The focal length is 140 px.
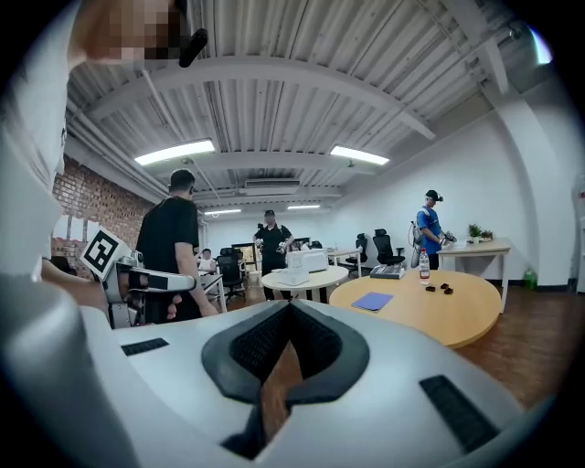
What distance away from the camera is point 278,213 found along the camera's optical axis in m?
5.455

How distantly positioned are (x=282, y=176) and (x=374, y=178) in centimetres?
255.1

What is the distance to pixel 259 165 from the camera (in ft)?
8.170

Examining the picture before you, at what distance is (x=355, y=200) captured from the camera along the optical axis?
4.236 metres

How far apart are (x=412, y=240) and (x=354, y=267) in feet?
6.485

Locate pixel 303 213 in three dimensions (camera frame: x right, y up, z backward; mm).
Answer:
(495, 760, -5671)

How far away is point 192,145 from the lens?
1302 millimetres

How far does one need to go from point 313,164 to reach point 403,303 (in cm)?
284.4

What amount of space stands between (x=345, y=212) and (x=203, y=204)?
5.324m

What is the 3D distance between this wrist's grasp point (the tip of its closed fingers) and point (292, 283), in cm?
113.1

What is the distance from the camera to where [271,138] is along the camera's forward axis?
218.0 centimetres

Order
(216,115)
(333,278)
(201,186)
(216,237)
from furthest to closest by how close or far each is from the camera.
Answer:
(216,237)
(201,186)
(216,115)
(333,278)

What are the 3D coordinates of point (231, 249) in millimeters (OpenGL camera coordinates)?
(-1488, -458, -3300)

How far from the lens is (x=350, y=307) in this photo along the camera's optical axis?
627 mm

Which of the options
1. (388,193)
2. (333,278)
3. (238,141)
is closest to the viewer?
(333,278)

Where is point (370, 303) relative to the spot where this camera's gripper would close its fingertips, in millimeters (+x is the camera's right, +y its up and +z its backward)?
(428, -324, -519)

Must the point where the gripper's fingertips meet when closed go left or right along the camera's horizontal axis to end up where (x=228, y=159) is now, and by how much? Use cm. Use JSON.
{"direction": "left", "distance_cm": 119.7}

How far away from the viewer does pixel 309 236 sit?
5.639m

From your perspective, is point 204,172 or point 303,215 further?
point 303,215

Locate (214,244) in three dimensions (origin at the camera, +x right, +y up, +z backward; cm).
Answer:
(-297.6, -49.5, -496.4)

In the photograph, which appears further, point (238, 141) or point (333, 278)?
point (238, 141)

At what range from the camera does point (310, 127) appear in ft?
6.646

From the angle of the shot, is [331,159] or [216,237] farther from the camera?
[216,237]

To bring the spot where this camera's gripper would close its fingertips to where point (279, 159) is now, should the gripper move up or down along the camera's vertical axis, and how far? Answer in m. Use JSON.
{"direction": "up", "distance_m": 1.502}

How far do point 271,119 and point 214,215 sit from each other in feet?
13.764

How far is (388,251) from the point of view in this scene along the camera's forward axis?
9.743 ft

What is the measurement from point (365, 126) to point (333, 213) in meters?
3.802
